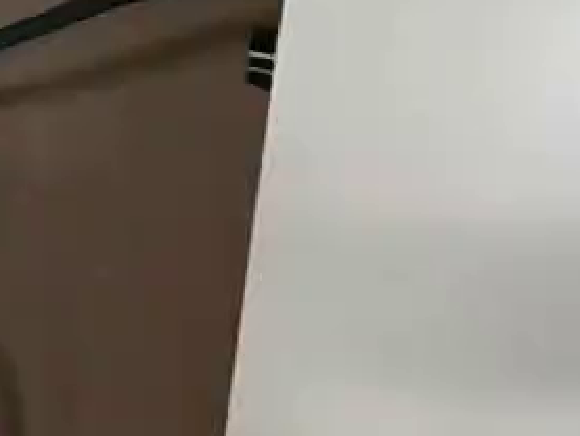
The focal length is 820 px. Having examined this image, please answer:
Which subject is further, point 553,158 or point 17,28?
point 17,28

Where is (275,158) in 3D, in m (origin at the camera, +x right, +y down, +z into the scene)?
(-0.002, -0.010, 0.142)

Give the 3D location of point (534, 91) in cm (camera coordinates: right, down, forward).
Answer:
(4.1, -2.1, 13.8)

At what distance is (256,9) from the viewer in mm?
345

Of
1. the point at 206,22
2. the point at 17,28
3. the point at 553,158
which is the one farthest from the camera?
the point at 206,22

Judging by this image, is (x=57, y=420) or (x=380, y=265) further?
(x=57, y=420)

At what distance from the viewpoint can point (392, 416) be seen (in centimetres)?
14.4

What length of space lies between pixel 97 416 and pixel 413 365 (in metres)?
0.25

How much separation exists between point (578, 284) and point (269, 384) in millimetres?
58

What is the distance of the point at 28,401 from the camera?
36.5 centimetres

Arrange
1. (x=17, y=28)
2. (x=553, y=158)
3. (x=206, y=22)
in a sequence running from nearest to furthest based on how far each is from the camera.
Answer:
(x=553, y=158) → (x=17, y=28) → (x=206, y=22)

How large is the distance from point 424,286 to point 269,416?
0.120ft

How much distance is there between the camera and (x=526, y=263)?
14.1cm

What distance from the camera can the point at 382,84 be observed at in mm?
139

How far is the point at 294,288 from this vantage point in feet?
0.47

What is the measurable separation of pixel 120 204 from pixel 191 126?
0.04 m

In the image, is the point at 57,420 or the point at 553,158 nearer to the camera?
the point at 553,158

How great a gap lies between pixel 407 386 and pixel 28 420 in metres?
0.27

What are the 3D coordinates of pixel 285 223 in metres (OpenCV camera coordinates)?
(-0.001, 0.001, 0.142)

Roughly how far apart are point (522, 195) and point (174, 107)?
0.23 metres

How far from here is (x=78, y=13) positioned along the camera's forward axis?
30.2 cm

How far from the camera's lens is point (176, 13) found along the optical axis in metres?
0.35

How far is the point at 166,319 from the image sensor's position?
0.36 m
